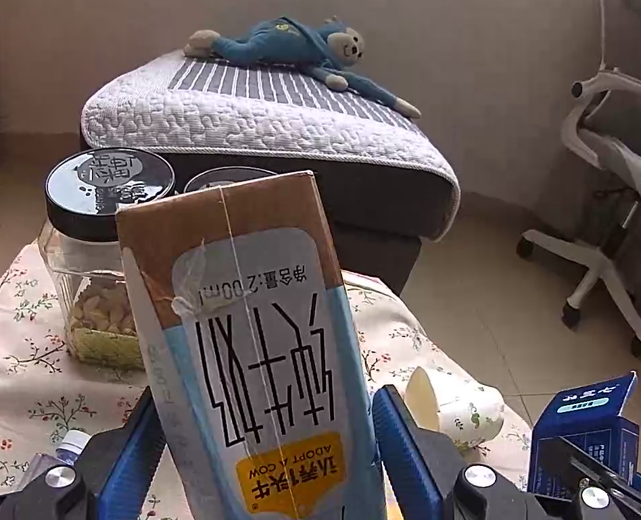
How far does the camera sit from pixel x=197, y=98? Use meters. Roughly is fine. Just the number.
0.55

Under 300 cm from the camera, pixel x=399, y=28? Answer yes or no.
yes

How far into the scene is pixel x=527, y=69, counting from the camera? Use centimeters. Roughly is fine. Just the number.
111

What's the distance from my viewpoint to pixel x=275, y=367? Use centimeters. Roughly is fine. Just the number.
9

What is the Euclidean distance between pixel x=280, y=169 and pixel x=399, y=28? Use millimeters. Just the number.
756

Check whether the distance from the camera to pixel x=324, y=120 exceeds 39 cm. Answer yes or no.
yes

